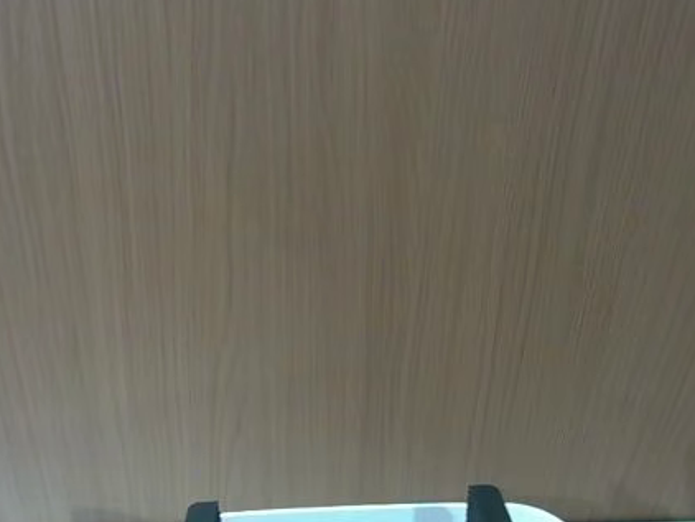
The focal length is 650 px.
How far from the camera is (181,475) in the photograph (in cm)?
41.5

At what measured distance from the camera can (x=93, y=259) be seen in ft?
1.17

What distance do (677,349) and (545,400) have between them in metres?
0.09

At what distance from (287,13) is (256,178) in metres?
0.08

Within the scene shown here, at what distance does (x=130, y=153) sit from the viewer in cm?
33.7

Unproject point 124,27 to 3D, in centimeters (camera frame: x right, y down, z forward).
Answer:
(-10.7, -11.1, 31.5)

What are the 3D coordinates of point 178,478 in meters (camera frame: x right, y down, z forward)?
(-0.112, 0.144, 0.416)

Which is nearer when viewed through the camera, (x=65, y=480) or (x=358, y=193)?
(x=358, y=193)

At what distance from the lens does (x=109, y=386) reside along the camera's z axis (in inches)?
15.18

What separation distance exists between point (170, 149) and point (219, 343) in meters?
0.12

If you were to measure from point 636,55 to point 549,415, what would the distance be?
22.1cm

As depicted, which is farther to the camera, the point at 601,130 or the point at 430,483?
the point at 430,483

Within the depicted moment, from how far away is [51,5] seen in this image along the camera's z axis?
1.013 feet

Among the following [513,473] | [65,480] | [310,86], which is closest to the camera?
[310,86]

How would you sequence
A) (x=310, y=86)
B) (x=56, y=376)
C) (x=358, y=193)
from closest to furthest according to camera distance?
(x=310, y=86), (x=358, y=193), (x=56, y=376)

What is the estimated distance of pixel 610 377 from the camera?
413 millimetres

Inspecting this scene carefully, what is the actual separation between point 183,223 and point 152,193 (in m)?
0.02

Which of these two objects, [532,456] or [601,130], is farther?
[532,456]

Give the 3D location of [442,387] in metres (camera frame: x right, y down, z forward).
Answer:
(0.060, 0.080, 0.405)

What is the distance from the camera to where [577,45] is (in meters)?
0.34

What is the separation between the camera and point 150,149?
337mm

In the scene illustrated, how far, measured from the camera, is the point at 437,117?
13.51 inches

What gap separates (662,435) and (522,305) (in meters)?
0.15
